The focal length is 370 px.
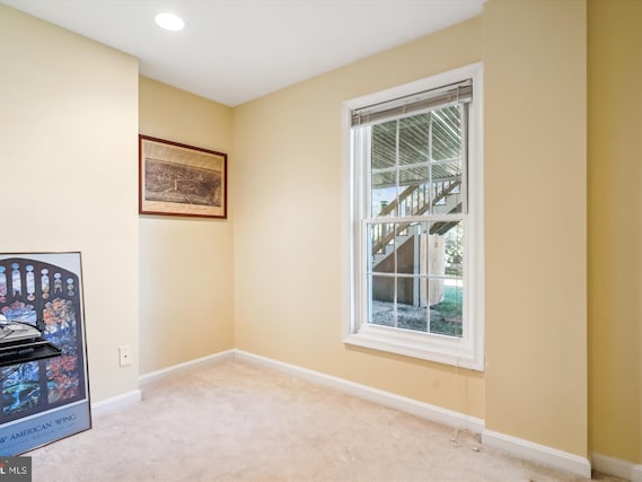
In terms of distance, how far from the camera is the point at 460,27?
236 centimetres

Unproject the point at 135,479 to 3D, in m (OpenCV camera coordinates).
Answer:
(-0.94, 1.21, 1.84)

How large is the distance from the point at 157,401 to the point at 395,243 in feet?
7.09

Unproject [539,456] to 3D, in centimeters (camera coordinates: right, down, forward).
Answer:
(118, 117, 201)

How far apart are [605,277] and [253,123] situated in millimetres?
3041

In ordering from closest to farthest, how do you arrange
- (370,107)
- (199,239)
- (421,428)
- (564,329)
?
1. (564,329)
2. (421,428)
3. (370,107)
4. (199,239)

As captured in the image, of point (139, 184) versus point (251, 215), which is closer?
point (139, 184)

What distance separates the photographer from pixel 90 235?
2485 mm

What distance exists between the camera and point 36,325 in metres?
2.19

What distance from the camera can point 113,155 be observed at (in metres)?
2.60

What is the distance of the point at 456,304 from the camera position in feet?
8.31

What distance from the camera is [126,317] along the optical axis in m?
2.68

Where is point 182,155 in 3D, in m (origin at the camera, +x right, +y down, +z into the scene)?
(-1.26, -0.78, 3.32)

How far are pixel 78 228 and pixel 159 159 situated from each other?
3.23 feet

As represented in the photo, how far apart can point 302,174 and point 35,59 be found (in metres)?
1.96

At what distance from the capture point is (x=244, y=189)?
3.71m

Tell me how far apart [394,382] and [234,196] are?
234cm

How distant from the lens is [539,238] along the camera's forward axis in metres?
2.03

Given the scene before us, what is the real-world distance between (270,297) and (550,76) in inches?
106

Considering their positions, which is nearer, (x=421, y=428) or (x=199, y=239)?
(x=421, y=428)

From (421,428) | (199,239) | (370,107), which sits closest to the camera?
(421,428)

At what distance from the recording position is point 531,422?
2054 mm
